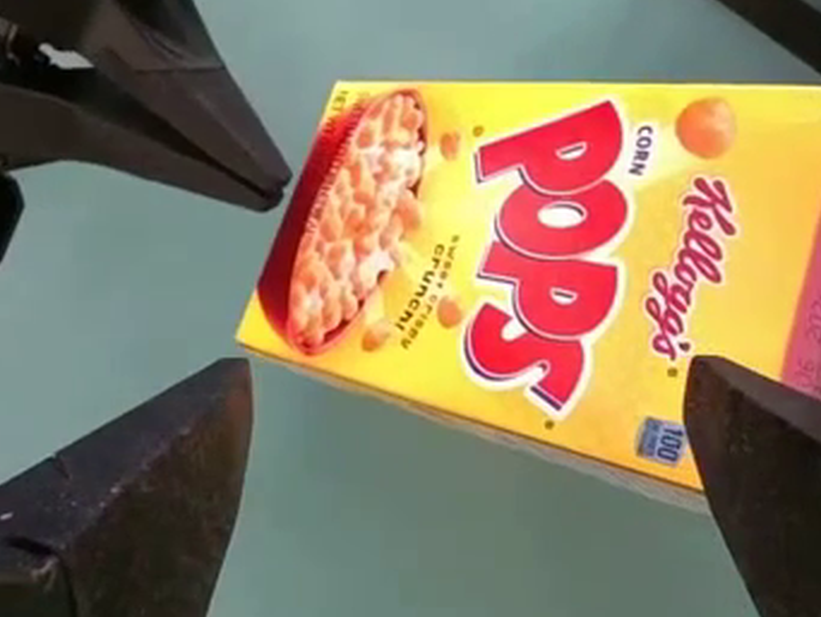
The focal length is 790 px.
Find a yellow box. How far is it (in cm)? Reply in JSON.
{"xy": [548, 236], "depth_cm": 15.4}
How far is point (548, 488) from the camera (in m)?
0.17
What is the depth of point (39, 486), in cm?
7.0
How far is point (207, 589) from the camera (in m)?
0.09
